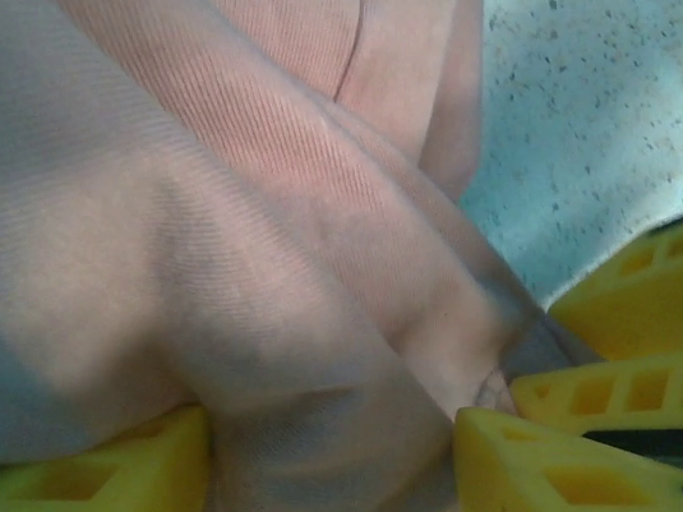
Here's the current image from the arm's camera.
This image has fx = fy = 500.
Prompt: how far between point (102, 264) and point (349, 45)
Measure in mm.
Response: 73 mm

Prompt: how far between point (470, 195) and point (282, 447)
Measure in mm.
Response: 97 mm

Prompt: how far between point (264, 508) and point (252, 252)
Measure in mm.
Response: 52 mm

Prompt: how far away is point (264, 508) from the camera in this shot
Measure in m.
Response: 0.095 m

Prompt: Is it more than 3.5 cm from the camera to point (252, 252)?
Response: yes

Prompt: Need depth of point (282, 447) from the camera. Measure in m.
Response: 0.092 m

